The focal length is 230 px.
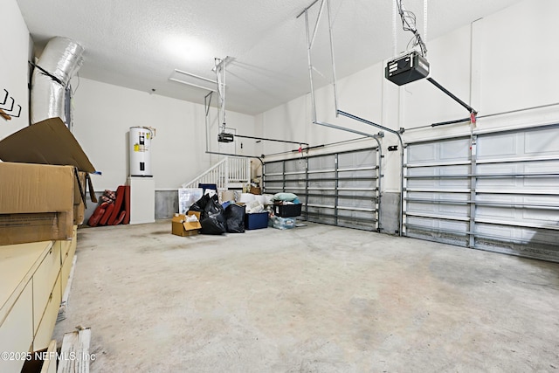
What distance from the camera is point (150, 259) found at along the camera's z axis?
2.86 m

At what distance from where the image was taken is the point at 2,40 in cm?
270

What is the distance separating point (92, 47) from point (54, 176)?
15.0 ft

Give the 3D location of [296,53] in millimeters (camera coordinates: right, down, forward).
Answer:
(333, -2597, 4586)

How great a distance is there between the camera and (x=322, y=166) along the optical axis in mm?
6039

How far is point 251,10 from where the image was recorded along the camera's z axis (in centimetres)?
342

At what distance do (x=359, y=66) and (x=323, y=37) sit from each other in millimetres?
1341

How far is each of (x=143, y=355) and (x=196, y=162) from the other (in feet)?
21.4

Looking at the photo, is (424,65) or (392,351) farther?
(424,65)

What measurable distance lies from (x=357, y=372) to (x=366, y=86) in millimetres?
5261

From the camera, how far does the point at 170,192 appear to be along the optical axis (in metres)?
6.77

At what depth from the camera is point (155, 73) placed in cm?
535

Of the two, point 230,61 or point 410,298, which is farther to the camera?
point 230,61

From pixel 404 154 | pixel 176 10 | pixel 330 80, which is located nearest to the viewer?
pixel 176 10

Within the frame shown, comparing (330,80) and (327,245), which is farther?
(330,80)

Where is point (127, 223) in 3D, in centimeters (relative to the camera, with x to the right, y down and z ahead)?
(-364, 88, 562)

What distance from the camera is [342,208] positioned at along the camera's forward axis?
545 centimetres

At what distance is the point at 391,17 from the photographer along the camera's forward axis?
142 inches

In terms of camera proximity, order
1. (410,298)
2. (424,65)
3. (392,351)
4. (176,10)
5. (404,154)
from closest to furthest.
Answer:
1. (392,351)
2. (410,298)
3. (424,65)
4. (176,10)
5. (404,154)

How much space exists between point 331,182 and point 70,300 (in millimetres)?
5016

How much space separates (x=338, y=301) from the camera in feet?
6.09

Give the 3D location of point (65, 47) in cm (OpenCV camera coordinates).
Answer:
(-363, -236, 399)

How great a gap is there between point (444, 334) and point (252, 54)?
499 centimetres
